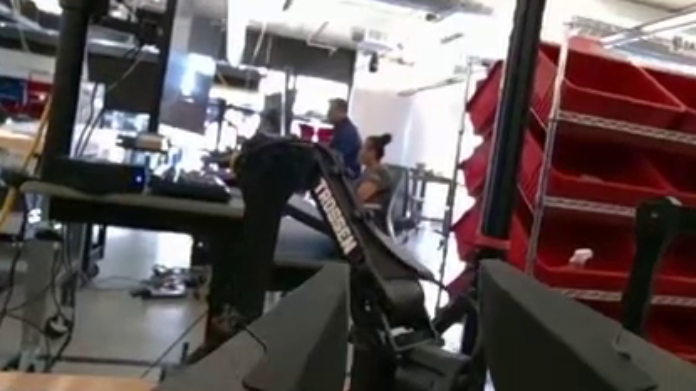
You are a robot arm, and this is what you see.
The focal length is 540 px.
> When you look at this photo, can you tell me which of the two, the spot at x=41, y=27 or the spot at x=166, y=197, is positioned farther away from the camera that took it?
spot at x=41, y=27
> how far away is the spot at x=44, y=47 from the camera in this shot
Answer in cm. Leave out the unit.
498
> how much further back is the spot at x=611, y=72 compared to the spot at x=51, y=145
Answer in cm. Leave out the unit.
114
